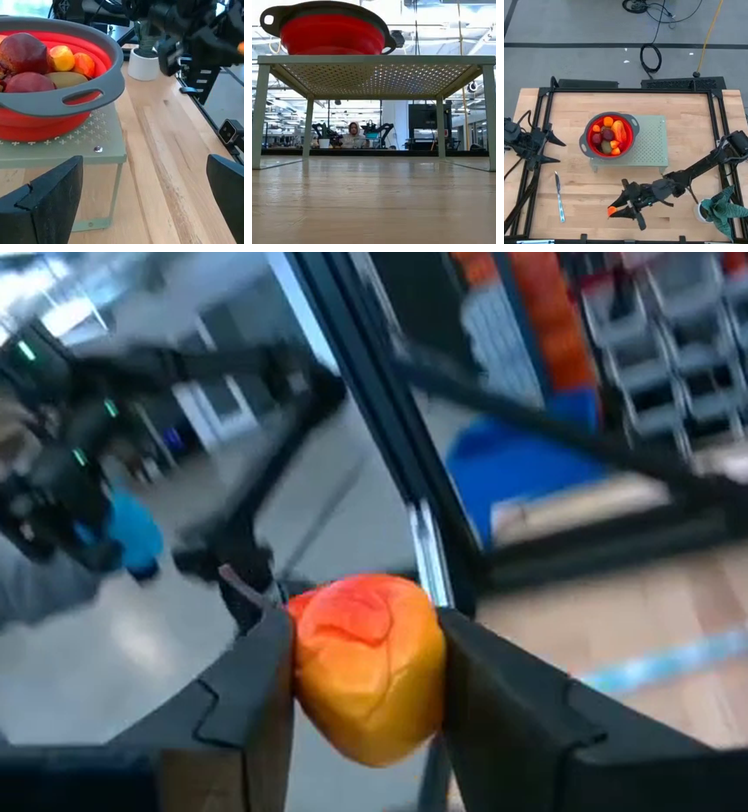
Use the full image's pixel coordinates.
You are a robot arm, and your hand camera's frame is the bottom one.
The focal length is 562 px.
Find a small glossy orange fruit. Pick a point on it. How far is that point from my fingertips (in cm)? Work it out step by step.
Where the fingertips would meet: pixel (359, 631), depth: about 10.9 cm
Small glossy orange fruit: pixel (368, 666), depth: about 9.0 cm
Forward = object depth - fingertip depth = 9.0 - 10.9 = -1.9 cm
Right of the fingertips: about -0.1 cm
Down from the fingertips: about 0.3 cm
Straight-line distance = sqrt(forward^2 + right^2 + down^2) = sqrt((-1.9)^2 + (-0.1)^2 + 0.3^2) = 1.9 cm
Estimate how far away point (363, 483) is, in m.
3.919
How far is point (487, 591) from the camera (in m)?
0.503
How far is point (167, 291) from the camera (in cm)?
486.0
